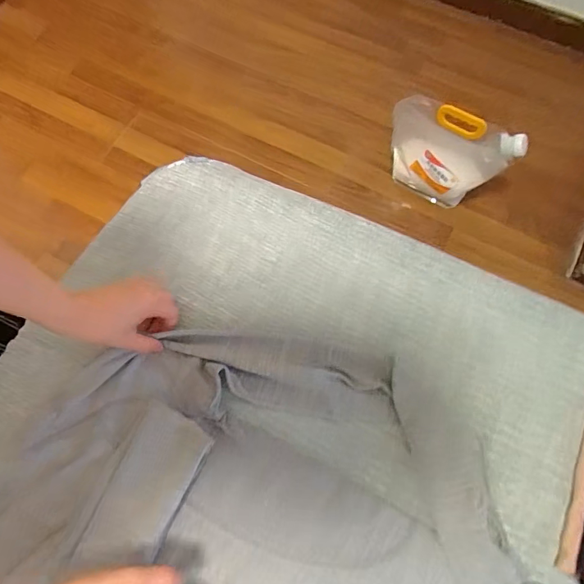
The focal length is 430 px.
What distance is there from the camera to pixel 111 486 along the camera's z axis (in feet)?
1.47

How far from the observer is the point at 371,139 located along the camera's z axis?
1.14 m

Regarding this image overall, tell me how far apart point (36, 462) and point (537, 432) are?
557mm

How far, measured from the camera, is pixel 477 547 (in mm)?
421

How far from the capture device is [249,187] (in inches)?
23.07

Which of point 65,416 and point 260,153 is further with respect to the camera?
point 260,153

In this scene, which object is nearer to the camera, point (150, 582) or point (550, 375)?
point (150, 582)

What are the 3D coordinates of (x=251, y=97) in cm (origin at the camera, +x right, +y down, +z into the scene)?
(-11.1, -53.6, 118.0)

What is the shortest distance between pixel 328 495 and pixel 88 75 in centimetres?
134.1

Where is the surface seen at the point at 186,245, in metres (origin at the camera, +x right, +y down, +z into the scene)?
(-0.137, -0.061, 0.557)

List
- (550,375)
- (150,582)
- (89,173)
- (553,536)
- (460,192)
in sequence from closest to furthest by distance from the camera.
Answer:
(150,582) → (553,536) → (550,375) → (460,192) → (89,173)

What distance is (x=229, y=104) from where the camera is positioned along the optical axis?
1161 mm

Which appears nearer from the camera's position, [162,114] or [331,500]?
[331,500]

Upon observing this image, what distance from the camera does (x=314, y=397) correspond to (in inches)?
19.15

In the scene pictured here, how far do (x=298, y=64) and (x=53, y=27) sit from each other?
773 mm

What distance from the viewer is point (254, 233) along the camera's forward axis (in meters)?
0.56

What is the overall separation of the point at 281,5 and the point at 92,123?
2.205 feet

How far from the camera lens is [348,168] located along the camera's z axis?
3.665 ft

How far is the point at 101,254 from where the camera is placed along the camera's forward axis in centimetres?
55.9

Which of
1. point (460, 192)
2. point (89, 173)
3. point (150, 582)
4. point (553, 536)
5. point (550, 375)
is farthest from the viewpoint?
point (89, 173)

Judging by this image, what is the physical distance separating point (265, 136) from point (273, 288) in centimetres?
72.6

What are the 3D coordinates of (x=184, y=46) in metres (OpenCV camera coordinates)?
(-0.325, -0.743, 1.292)

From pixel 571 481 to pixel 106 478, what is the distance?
0.49 meters
